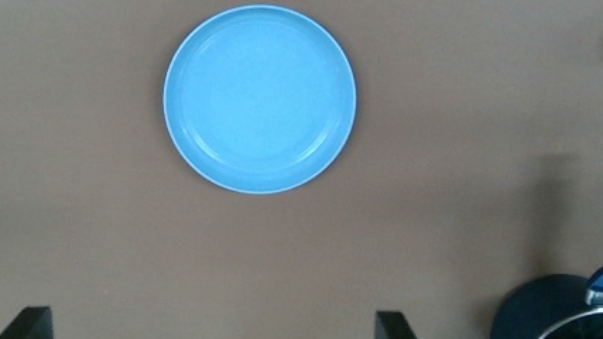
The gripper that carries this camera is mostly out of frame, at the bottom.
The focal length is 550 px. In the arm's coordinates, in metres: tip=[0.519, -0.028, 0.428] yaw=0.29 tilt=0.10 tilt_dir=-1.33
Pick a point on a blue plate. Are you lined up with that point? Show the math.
Blue plate: pixel (259, 88)
Spot straight below the gripper: (242, 96)
Error right in the image ≈ 0.018 m
Error up in the image ≈ 0.008 m
Image right, in the arm's axes = (cos(yaw), sin(yaw)) = (cos(0.29), sin(0.29)) = (0.958, 0.286)
Image up, in the arm's axes = (-sin(yaw), cos(yaw)) = (-0.286, 0.958)
Move = error right · image right + error up · image up = 0.018 · (0.958, 0.286) + 0.008 · (-0.286, 0.958) = (0.015, 0.013) m
New position = tip + move = (0.519, -0.028) + (0.015, 0.013) = (0.534, -0.015) m
Distance to move = √(0.015² + 0.013²) = 0.01985 m
Lined up (within 0.02 m)? 0.01985 < 0.02, so yes
